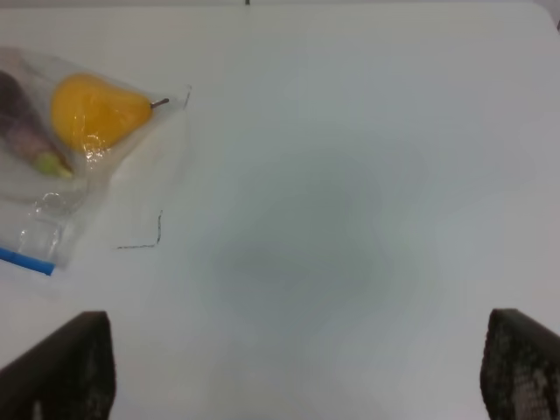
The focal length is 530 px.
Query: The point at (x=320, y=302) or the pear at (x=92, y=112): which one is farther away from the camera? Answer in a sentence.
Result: Of the point at (x=320, y=302) and the pear at (x=92, y=112), the more distant from the viewpoint is the pear at (x=92, y=112).
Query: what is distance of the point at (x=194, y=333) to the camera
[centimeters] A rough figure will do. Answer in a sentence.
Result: The point at (x=194, y=333) is at a depth of 41 cm.
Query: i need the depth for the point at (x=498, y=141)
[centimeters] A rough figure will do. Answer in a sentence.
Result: The distance from the camera to the point at (x=498, y=141) is 53 cm.
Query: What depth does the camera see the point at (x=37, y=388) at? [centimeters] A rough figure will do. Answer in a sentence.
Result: In this image, the depth of the point at (x=37, y=388) is roughly 9 cm.
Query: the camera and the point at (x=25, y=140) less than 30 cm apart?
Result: Nope.
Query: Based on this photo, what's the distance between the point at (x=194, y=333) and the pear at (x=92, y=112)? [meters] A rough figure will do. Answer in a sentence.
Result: The straight-line distance between the point at (x=194, y=333) and the pear at (x=92, y=112) is 0.23 m.
